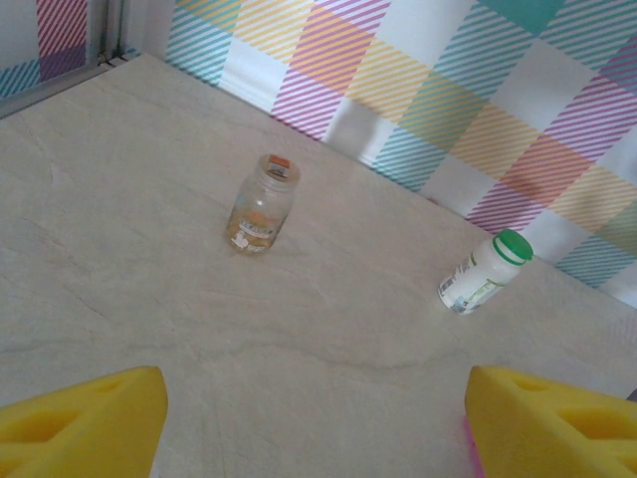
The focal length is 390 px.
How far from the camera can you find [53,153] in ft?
1.21

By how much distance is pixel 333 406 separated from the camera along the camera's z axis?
31.5 centimetres

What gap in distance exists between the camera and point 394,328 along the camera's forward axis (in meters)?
0.40

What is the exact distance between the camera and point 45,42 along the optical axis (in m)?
0.48

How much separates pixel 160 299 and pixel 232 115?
32.3cm

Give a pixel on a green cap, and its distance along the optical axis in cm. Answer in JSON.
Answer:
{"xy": [515, 245], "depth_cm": 40.0}

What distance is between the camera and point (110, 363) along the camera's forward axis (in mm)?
267

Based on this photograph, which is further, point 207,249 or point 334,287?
point 334,287

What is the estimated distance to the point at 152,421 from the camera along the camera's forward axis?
0.283ft

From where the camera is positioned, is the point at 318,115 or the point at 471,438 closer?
the point at 471,438

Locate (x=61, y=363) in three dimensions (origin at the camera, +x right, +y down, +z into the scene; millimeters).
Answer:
(-166, 81, 255)

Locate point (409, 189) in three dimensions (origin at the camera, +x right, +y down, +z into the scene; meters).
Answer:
(0.153, -0.080, 0.621)

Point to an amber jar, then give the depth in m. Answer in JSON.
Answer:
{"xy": [261, 204], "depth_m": 0.345}

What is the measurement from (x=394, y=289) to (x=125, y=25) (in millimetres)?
527

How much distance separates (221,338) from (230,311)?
0.03m

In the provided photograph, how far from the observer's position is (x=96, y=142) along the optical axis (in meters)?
0.40

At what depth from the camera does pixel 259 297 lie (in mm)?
358

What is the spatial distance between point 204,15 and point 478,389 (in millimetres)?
591

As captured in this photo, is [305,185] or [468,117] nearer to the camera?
[305,185]
